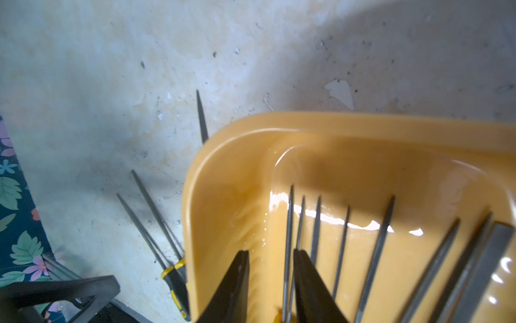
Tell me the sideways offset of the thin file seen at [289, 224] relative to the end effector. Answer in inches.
0.7 inches to the right
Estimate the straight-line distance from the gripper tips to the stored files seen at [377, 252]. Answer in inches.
2.9 inches
